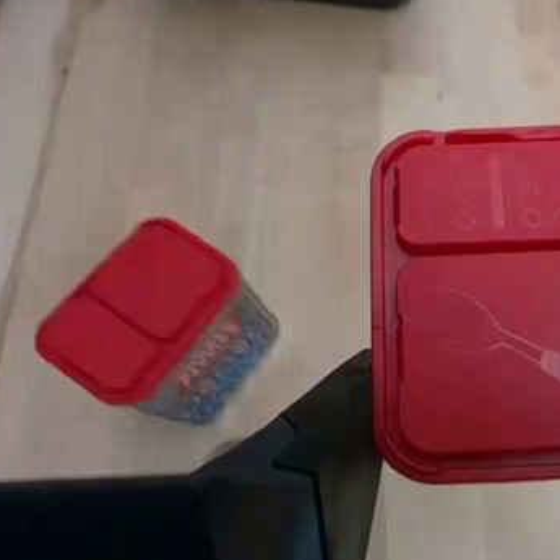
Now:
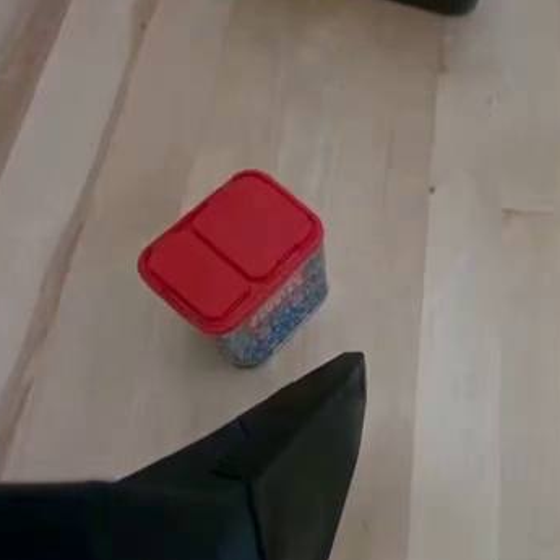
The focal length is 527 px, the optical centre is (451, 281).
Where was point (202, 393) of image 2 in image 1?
[154, 456]
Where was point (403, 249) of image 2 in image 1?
[358, 271]
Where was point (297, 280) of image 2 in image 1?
[228, 327]
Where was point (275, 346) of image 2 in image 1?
[227, 396]
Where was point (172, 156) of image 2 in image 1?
[105, 205]
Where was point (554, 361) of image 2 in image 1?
hidden
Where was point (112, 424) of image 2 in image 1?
hidden
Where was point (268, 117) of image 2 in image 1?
[202, 148]
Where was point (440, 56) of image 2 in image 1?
[382, 54]
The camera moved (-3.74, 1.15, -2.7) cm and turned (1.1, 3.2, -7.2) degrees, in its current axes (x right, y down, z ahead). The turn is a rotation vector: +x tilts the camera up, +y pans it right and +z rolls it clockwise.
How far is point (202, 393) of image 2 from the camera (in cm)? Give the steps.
Match in image 1: (154, 456)
Lens distortion: small
With the camera's turn undone = (154, 456) rotated by (-1.1, -3.2, 7.2) degrees = (91, 431)
Parallax in x = 91 - 202 = -111 px
Pixels from centre = 91 - 451 = -360 px
Depth = (focal length * move right - pixels from centre * move ahead) / parallax = (527 * (-3.74) - (-360) * (-2.7)) / (-111) = (-1970.98 - 972) / (-111) = -2942.98 / (-111) = 26.5 cm
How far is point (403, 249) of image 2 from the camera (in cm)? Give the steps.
Match in image 1: (358, 271)
Lens distortion: small
With the camera's turn undone = (358, 271) rotated by (-1.1, -3.2, 7.2) degrees = (329, 267)
Parallax in x = 329 - 403 = -74 px
Pixels from centre = 329 - 451 = -122 px
Depth = (focal length * move right - pixels from centre * move ahead) / parallax = (527 * (-3.74) - (-122) * (-2.7)) / (-74) = (-1970.98 - 329.4) / (-74) = -2300.38 / (-74) = 31.1 cm
